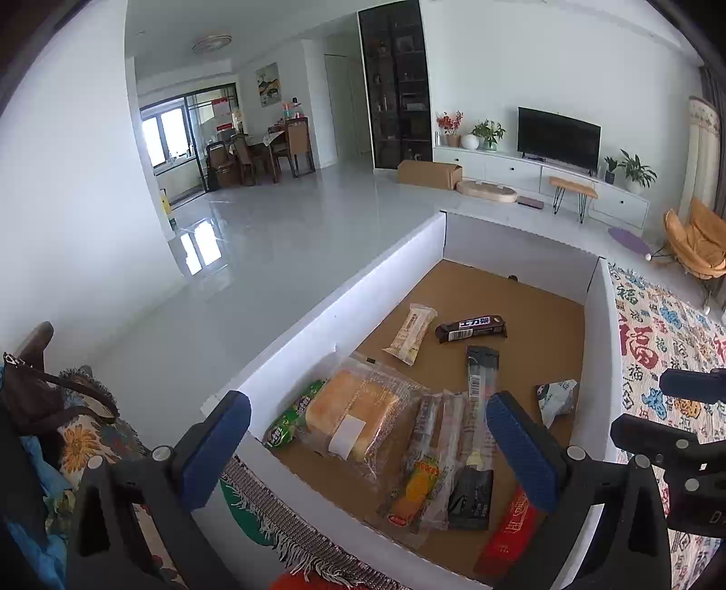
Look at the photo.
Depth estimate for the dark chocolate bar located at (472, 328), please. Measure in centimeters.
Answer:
35.2
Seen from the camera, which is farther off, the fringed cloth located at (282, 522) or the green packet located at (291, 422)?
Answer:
green packet
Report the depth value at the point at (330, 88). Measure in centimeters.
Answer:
326.0
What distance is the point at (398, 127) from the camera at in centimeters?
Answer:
276.2
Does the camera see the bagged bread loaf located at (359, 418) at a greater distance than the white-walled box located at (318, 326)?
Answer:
No
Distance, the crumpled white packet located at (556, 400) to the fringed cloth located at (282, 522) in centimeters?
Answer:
29.7
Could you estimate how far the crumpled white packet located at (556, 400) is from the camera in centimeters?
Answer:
23.7
